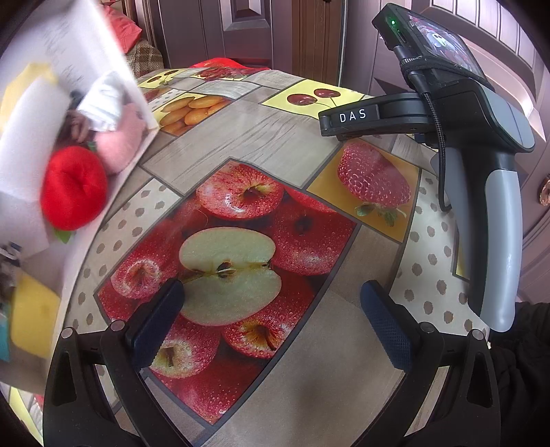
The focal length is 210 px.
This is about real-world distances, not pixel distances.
| direct distance pixel (x=396, y=159)–pixel (x=240, y=252) | 17 cm |
| pixel (x=240, y=252) distance to camera | 12 cm |
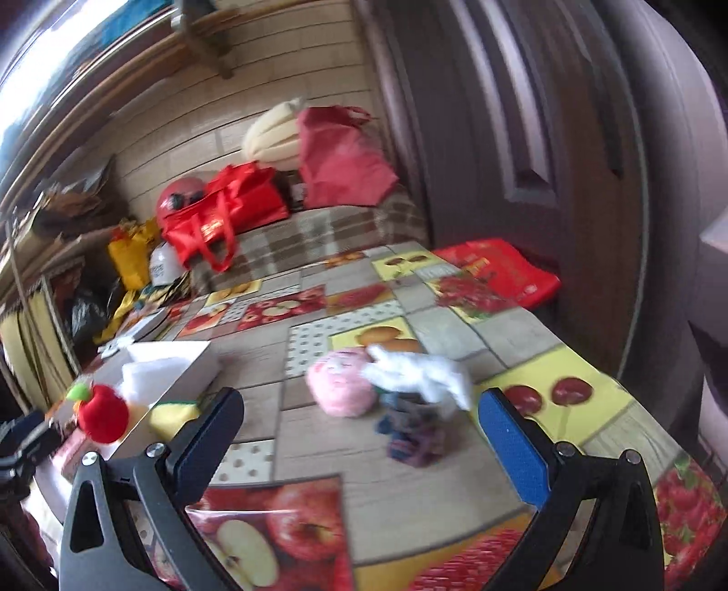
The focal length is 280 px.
| direct distance pixel (x=231, y=256)–pixel (x=266, y=341) | 46 cm |
| pixel (x=271, y=133) distance to camera | 70 cm |
